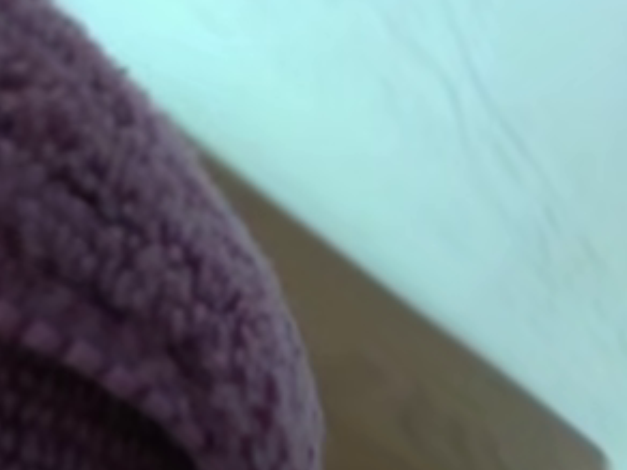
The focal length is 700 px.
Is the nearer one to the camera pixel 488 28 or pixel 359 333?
pixel 488 28

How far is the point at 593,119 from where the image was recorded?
398 millimetres

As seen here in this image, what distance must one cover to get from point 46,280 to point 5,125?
0.015 meters

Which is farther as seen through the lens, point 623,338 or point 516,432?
point 516,432

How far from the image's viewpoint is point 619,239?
1.674 feet

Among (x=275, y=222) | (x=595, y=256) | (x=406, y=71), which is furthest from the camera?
(x=595, y=256)

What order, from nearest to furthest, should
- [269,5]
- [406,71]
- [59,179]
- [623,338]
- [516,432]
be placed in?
[59,179], [269,5], [406,71], [623,338], [516,432]

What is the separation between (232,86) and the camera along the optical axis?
0.398 meters

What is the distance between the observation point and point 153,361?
0.210ft

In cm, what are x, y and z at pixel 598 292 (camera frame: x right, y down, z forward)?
(22.3, 4.5, 58.5)

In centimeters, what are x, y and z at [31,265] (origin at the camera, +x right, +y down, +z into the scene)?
(-2.5, 0.3, 6.0)

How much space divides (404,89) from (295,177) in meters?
0.113

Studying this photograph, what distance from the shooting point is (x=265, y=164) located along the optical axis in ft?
1.522

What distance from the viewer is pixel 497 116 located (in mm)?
404

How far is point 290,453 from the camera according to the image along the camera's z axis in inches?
2.89

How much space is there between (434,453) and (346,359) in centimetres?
15.4

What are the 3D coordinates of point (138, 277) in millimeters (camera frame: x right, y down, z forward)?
(-17, 4, 65)

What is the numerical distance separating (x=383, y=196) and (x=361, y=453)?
0.194 metres

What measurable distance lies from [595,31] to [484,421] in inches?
18.46

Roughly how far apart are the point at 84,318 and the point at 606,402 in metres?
0.856

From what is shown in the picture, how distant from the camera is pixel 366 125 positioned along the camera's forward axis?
0.421 m

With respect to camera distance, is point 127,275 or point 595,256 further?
point 595,256

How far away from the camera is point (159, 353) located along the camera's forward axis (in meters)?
0.065
